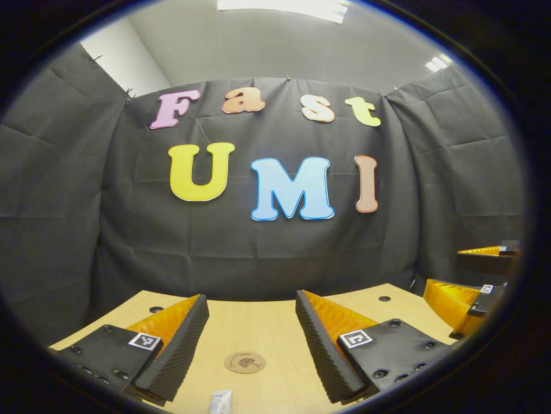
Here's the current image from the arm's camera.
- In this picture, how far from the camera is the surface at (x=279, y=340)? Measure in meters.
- About 0.416 meters
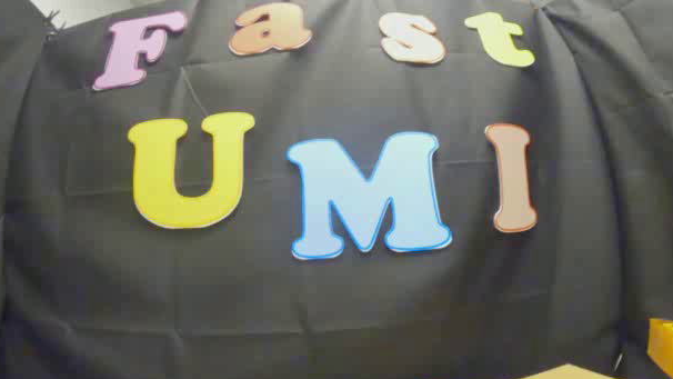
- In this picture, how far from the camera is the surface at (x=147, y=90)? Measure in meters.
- About 0.969 meters
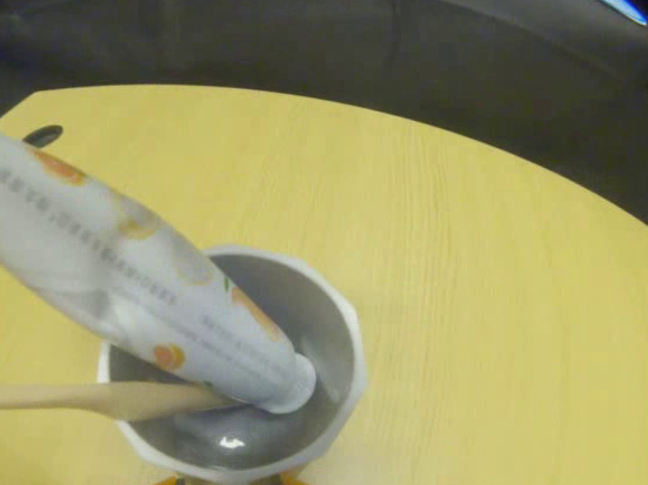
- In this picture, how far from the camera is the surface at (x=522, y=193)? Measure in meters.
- About 0.347 meters
